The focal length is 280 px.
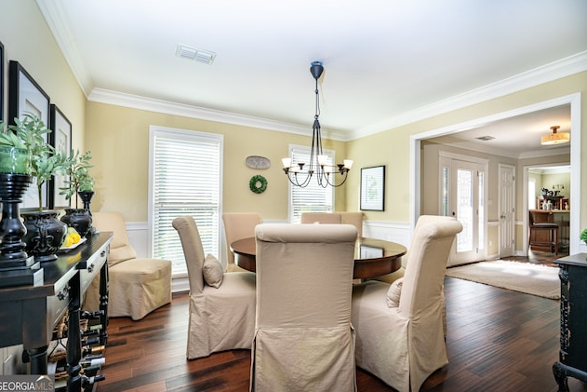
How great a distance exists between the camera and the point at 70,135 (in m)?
2.68

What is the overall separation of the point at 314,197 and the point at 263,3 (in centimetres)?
357

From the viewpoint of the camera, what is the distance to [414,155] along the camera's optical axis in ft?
13.5

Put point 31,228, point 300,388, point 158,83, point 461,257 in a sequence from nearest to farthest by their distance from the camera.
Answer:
point 31,228
point 300,388
point 158,83
point 461,257

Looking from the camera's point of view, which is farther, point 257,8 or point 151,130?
point 151,130

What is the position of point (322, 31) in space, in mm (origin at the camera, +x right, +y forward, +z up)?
(229, 2207, 1312)

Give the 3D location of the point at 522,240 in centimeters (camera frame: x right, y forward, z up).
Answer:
(550, 667, -107)

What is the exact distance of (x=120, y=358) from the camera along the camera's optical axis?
2135 millimetres

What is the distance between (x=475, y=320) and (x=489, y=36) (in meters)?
2.71

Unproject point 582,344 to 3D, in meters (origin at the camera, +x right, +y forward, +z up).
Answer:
(1.80, 1.73, -0.92)

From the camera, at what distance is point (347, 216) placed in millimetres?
4240

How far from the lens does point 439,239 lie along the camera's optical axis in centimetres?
171

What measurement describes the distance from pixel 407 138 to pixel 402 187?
0.75m

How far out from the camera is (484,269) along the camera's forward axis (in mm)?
5179

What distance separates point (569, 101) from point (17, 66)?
422 cm

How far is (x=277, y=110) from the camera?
4120 mm

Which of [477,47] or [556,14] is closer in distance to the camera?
[556,14]

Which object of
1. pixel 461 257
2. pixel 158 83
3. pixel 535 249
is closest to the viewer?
pixel 158 83

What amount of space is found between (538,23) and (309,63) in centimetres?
180

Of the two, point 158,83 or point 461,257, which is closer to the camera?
point 158,83

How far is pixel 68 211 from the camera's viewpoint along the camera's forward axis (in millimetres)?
2050

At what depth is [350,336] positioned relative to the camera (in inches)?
66.0

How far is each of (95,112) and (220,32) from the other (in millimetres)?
2270
